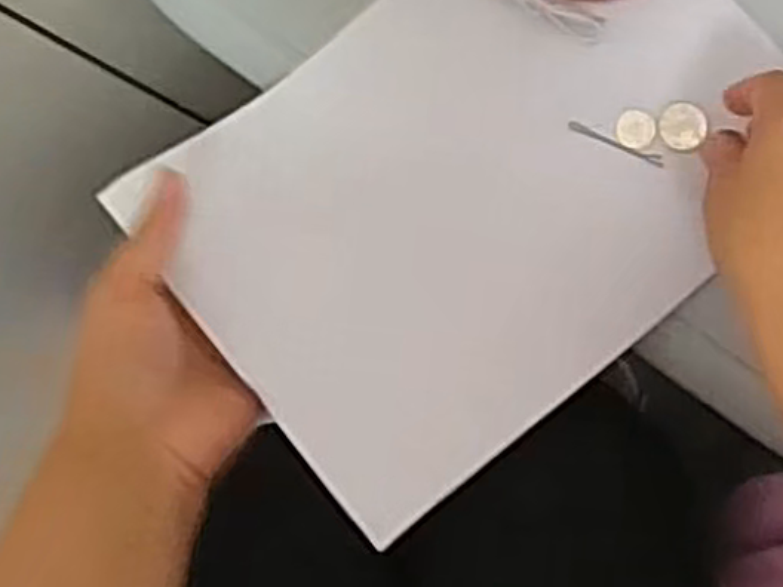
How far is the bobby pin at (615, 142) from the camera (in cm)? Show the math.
Edges: (568, 125), (663, 163)
Real size ≈ 4.9 cm
Size in the image = √((663 − 568)² + (163 − 125)²) = 102 px
Focal length ≈ 1080 px
Distance from the camera = focal length × real size / size in the image = 1080 × 4.9 / 102 = 51.9 cm
